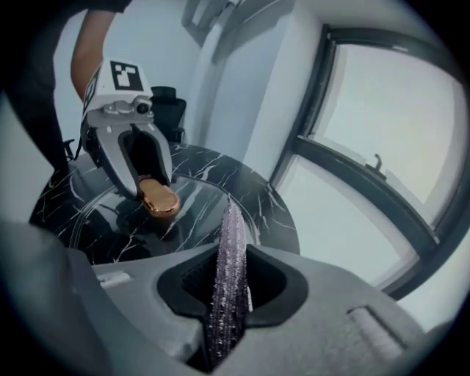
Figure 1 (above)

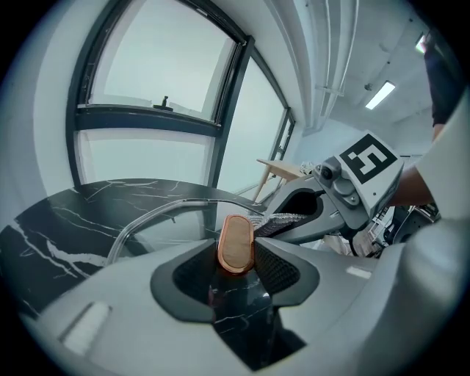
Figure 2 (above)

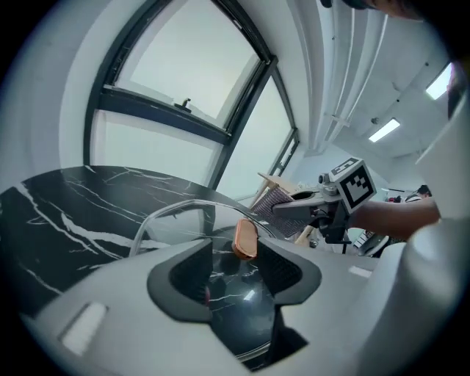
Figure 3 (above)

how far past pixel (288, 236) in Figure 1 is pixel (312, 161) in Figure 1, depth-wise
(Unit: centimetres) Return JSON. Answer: {"answer_cm": 31.9}
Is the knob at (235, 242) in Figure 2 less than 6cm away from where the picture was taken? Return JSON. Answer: {"answer": false}
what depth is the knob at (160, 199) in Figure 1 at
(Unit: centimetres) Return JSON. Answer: {"answer_cm": 10.9}
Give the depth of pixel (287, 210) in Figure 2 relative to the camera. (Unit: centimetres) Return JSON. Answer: {"answer_cm": 15.1}
